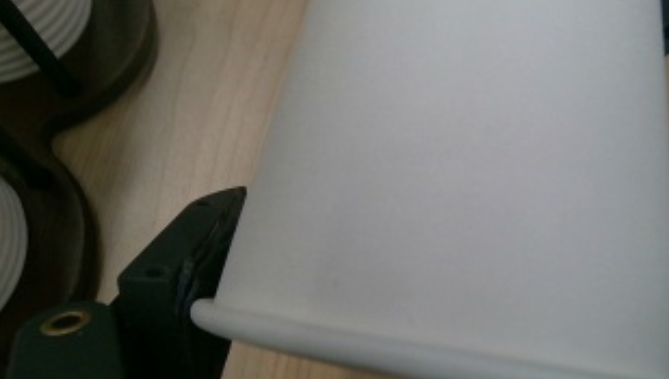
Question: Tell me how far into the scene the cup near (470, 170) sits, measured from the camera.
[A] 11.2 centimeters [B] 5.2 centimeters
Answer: [B] 5.2 centimeters

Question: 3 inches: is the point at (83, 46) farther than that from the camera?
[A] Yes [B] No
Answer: [A] Yes

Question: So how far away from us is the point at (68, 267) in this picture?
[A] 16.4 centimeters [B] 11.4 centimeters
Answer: [A] 16.4 centimeters

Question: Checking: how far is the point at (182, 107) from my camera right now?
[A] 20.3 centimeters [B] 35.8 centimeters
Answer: [A] 20.3 centimeters

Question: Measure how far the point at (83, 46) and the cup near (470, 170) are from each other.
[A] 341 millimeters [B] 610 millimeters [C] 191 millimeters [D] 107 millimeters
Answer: [C] 191 millimeters

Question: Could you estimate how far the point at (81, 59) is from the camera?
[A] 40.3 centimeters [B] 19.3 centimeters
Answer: [B] 19.3 centimeters

